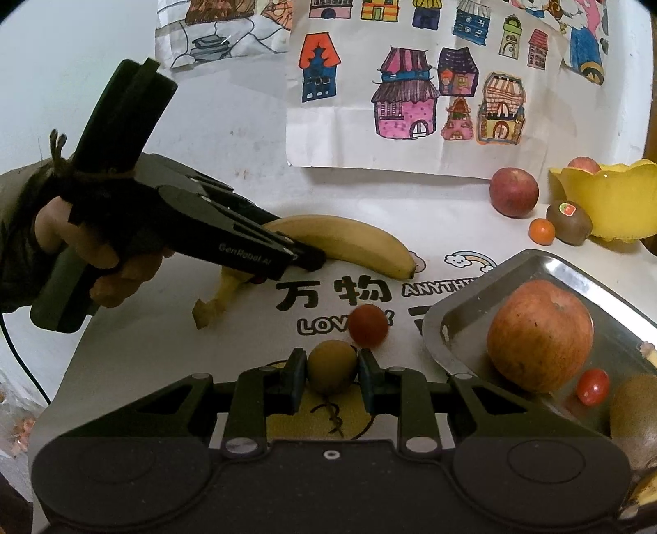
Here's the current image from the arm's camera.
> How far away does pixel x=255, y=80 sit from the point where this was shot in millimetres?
267
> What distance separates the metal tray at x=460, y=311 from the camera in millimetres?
200
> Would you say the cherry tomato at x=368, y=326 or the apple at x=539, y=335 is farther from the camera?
cherry tomato
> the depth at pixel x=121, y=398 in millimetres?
148
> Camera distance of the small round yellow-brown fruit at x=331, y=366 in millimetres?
124
